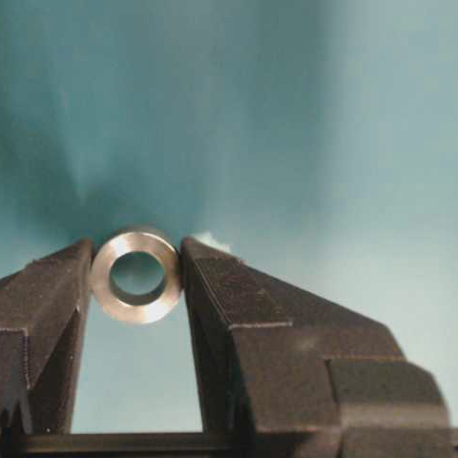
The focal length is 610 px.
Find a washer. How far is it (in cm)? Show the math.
Pixel: (135, 307)
Edges: (135, 231), (135, 322)
Apparent span = 322 - 231 = 91 px
Actual span ≈ 2.5 cm
Depth = focal length * actual span / apparent span = 610 * 2.5 / 91 = 16.8 cm
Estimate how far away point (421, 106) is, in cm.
14.8
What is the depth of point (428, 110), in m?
0.15
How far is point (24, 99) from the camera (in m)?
0.15
